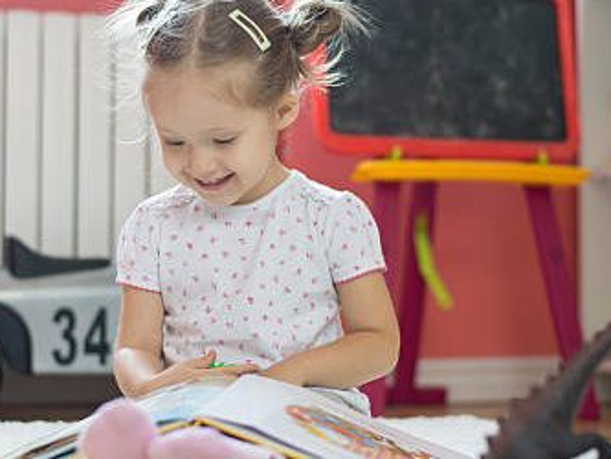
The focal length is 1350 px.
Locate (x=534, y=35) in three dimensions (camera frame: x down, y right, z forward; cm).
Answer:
(-35, 41, 244)

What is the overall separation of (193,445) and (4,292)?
58.6 inches

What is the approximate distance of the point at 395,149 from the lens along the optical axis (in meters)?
2.27

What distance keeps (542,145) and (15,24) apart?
966 millimetres

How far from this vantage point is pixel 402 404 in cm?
250

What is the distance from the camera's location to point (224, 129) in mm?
1137

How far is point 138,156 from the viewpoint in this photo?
8.17 ft

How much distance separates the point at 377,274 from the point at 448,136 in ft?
3.68

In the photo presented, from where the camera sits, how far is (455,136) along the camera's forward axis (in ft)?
7.69

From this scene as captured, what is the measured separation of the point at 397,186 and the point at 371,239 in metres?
1.02

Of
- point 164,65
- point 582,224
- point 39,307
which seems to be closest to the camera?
point 164,65

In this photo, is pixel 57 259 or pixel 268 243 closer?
pixel 268 243

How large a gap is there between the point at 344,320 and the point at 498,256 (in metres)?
1.51

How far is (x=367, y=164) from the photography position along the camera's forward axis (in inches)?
86.9

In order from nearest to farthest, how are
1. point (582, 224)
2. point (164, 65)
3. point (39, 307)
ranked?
point (164, 65) → point (39, 307) → point (582, 224)

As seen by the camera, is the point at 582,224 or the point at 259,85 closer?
the point at 259,85

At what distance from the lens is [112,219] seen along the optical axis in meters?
2.47

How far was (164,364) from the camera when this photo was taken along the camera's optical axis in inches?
49.8

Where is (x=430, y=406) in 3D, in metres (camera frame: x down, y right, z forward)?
(0.33, 0.23, 2.51)

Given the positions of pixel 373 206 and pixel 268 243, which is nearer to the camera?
pixel 268 243

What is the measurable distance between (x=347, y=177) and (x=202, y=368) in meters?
1.57

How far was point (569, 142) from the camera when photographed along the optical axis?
95.2 inches

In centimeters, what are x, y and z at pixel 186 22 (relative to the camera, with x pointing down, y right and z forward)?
(-18, -10, 116)
